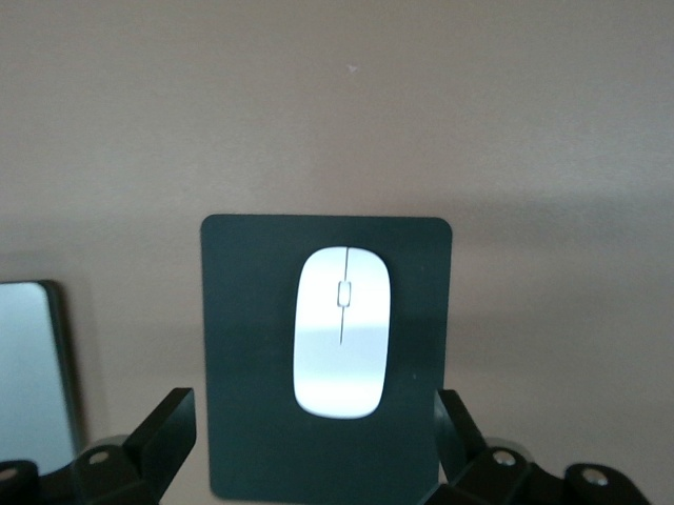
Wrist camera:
- Any mouse in view? Yes or no?
- Yes.
